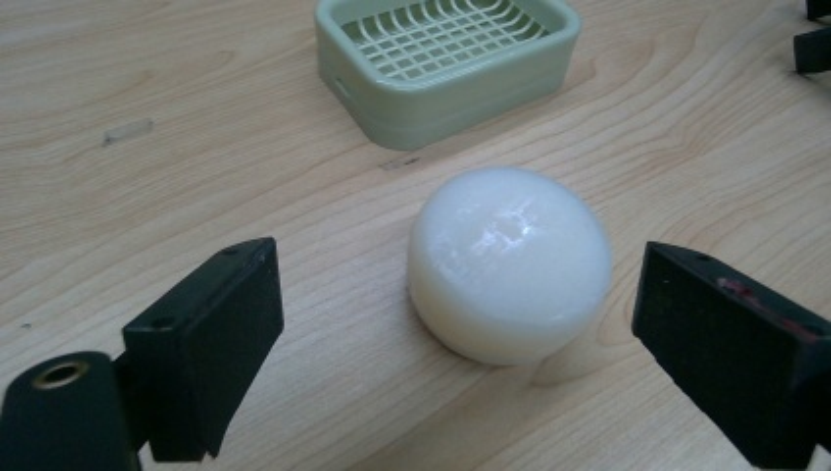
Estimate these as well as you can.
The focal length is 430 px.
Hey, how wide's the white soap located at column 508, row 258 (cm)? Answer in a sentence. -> The white soap located at column 508, row 258 is roughly 6.7 centimetres across.
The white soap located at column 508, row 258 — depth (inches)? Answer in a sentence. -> The z-distance from the camera to the white soap located at column 508, row 258 is 5.1 inches.
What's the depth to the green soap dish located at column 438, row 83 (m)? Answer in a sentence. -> The green soap dish located at column 438, row 83 appears at a camera distance of 0.182 metres.
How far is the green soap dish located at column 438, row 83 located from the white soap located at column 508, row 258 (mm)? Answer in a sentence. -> The estimated distance from the white soap located at column 508, row 258 to the green soap dish located at column 438, row 83 is 91 millimetres.
